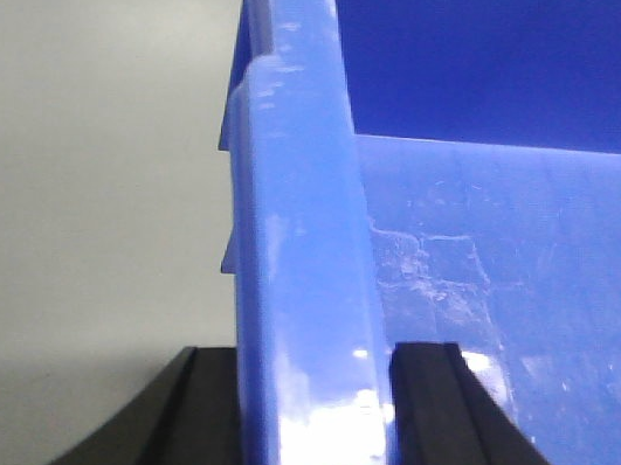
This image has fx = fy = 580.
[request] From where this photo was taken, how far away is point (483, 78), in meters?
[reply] ~0.275 meters.
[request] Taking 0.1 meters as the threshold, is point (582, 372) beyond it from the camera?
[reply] Yes.
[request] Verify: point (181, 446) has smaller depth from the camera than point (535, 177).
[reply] Yes.
